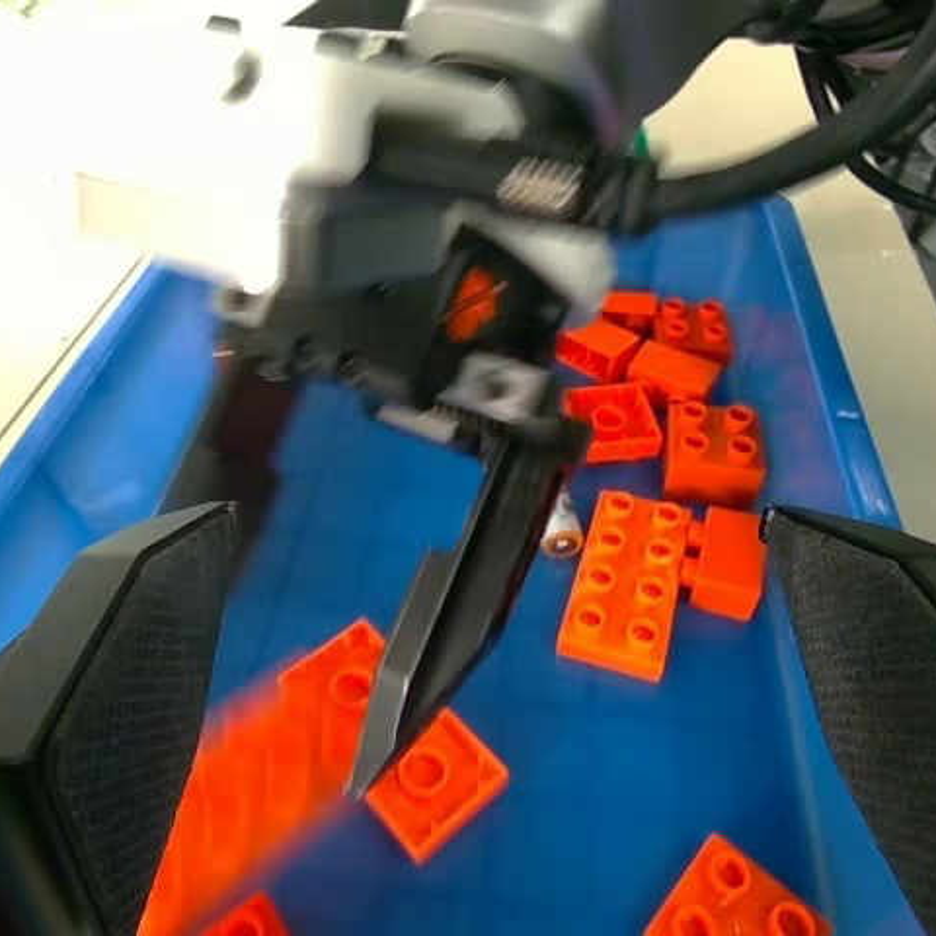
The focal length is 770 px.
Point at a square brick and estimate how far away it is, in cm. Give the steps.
Location: (437, 782)
Edge pixels: (393, 831), (482, 741)
Apparent size = √((482 - 393)² + (831 - 741)²) = 127 px
Real size ≈ 3.0 cm
Distance = focal length × real size / apparent size = 770 × 3.0 / 127 = 18.2 cm
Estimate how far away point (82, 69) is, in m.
0.100
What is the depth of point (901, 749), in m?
0.071
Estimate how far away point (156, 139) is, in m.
0.097
